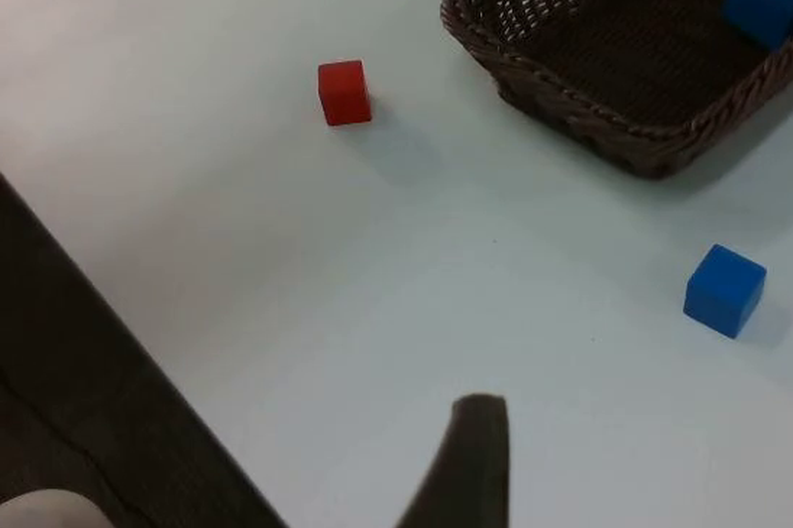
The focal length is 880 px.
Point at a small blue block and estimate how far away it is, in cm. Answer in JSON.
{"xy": [725, 288], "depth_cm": 44.1}
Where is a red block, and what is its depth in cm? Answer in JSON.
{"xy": [343, 93], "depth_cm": 57.2}
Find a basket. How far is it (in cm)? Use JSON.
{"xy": [579, 107], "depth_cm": 49.2}
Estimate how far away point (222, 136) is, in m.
0.590
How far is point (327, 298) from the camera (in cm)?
49.8
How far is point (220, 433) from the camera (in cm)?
44.9
